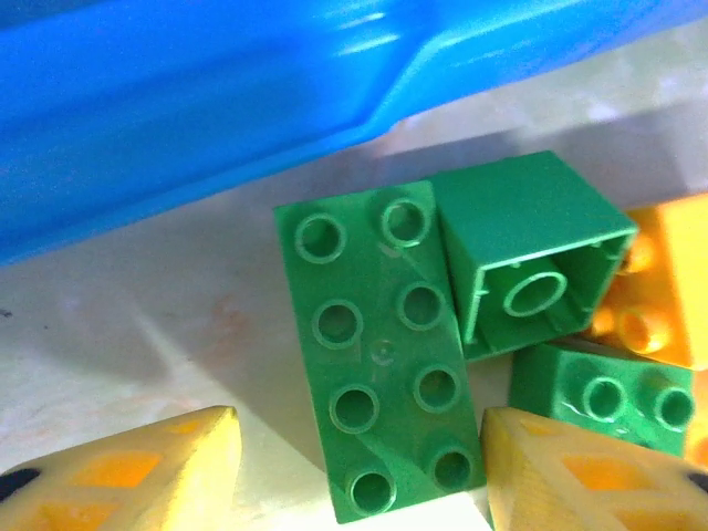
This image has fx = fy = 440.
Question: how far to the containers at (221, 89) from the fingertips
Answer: 7.0 cm.

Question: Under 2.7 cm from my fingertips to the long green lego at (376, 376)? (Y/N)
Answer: Y.

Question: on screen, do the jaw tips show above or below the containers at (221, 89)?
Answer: Below.

